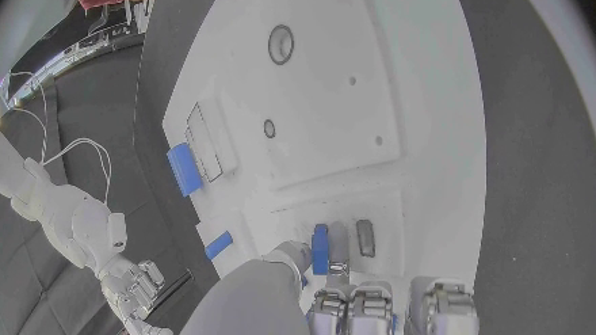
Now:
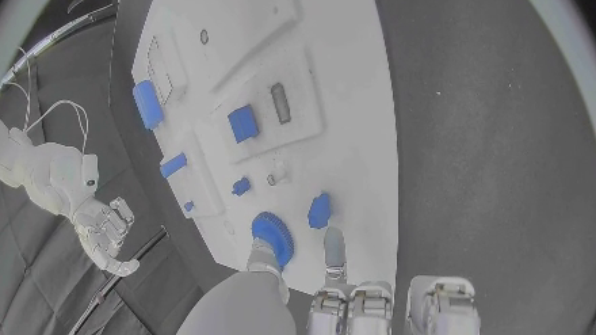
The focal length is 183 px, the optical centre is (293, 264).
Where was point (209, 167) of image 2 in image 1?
[258, 252]
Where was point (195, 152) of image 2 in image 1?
[242, 233]
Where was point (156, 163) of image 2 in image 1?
[188, 219]
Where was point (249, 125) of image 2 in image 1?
[326, 250]
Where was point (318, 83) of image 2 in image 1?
[407, 229]
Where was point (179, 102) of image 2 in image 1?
[225, 179]
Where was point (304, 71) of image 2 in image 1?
[397, 218]
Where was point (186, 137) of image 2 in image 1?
[233, 219]
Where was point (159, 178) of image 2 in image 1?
[190, 233]
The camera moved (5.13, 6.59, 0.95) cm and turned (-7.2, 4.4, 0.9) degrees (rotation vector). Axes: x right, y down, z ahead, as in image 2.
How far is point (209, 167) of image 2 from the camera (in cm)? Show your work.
In image 1: (258, 252)
Lens distortion: too large to triangulate
Estimated depth ≈ 22.5 cm
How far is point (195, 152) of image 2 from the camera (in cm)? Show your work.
In image 1: (242, 233)
Lens distortion: too large to triangulate
Estimated depth ≈ 21.0 cm
